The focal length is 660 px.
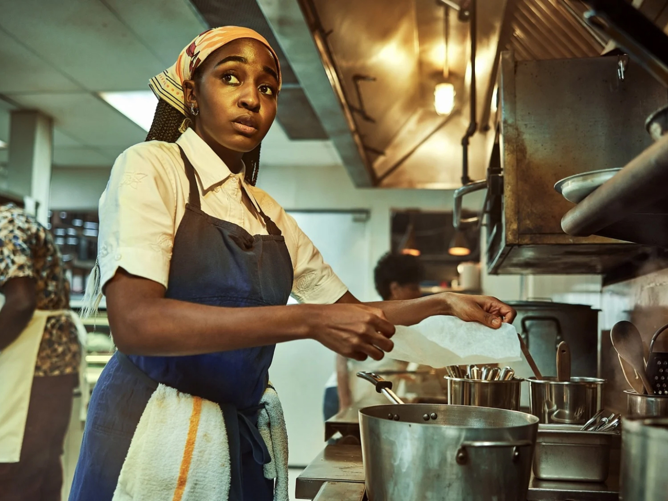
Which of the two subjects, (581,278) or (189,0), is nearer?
(189,0)

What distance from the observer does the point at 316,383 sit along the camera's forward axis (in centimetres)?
577

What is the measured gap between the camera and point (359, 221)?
599 cm

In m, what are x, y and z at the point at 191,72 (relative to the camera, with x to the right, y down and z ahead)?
(-0.29, -0.36, 1.34)

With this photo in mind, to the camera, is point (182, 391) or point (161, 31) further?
point (161, 31)

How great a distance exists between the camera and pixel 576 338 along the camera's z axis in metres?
2.31

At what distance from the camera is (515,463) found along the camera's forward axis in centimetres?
85

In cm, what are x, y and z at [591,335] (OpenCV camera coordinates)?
(93, 31, 234)

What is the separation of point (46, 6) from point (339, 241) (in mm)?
3357

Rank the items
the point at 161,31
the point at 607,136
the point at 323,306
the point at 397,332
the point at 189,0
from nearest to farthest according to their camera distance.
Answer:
the point at 323,306, the point at 397,332, the point at 607,136, the point at 189,0, the point at 161,31

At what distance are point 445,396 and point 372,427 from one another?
1.91 meters

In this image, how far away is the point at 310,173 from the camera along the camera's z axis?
6094mm

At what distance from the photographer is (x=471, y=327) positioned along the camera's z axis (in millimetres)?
1169

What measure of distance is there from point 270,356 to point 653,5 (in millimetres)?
1499

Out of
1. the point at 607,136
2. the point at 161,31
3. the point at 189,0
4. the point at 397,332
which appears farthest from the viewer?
the point at 161,31

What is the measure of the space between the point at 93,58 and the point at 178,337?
320 centimetres

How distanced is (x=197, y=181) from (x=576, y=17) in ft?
5.67

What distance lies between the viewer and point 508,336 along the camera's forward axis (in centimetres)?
113

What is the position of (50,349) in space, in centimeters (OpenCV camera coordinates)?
(-132, 46, 312)

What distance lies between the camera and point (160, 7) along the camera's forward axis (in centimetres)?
305

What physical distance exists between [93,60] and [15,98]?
103 cm

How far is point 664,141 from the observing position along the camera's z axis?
68cm

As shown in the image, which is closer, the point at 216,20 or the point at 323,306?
the point at 323,306
